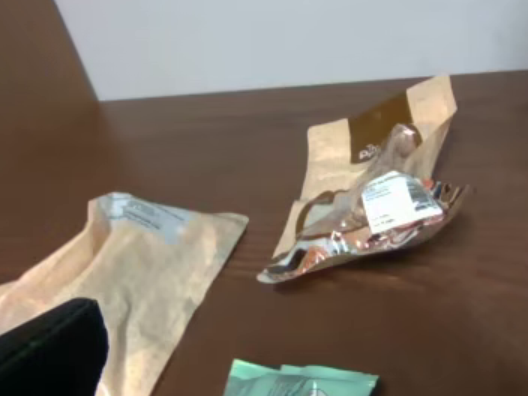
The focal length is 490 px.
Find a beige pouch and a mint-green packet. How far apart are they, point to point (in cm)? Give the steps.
Beige pouch: pixel (141, 261), depth ≈ 34.8 cm
Mint-green packet: pixel (294, 395), depth ≈ 23.2 cm
Difference across the image ≈ 12.6 cm
Depth difference = 34.8 - 23.2 = 11.6 cm
Total distance = √(difference across the image² + depth difference²) = √(12.6² + 11.6²) = 17.1 cm
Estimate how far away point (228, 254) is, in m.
0.386
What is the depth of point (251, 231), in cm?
41.0
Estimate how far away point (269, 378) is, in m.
0.246
